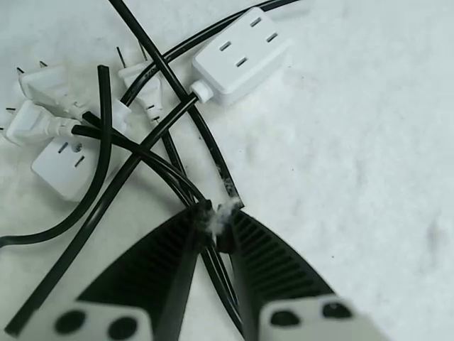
The estimated length of the plug at pixel (243, 55) is 5 cm.
The physical width of the plug at pixel (243, 55) comes out to 3 cm.
